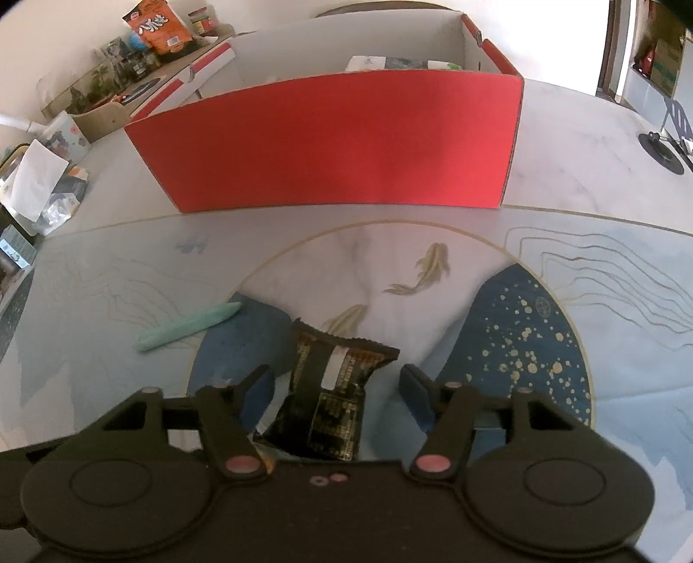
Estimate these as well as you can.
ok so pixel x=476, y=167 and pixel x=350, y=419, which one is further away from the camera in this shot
Pixel x=476, y=167
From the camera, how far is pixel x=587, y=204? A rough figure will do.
0.20 meters
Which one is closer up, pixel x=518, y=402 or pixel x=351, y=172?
Pixel x=518, y=402
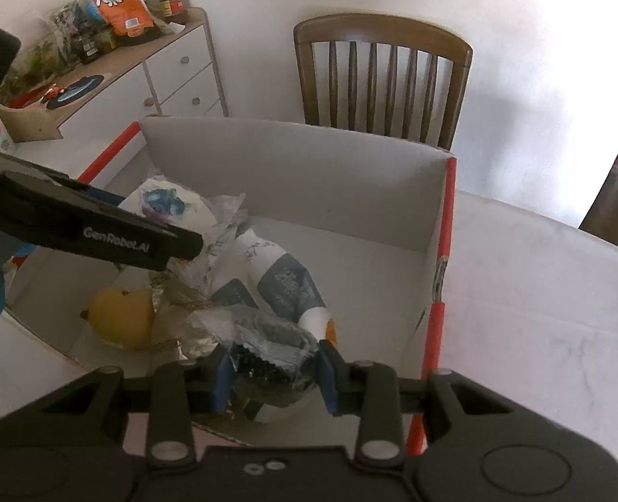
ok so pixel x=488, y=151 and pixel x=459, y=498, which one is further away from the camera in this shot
Pixel x=488, y=151
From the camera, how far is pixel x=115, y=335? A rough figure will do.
0.23 meters
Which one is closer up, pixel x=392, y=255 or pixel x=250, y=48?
Pixel x=392, y=255
